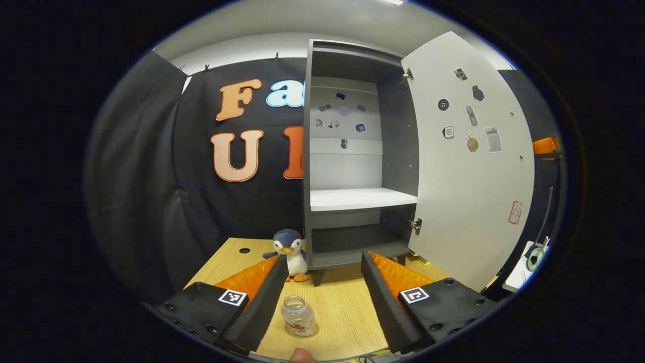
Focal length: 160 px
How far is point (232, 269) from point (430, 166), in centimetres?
Roughly 82.1 centimetres.
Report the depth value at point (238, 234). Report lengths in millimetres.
Roughly 816 millimetres.
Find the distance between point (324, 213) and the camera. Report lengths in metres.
Roughly 0.652 metres.
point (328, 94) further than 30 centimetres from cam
Yes.
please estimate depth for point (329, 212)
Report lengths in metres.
Roughly 0.656 metres.
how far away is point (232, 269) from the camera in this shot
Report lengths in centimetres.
Roughly 49.5 centimetres.
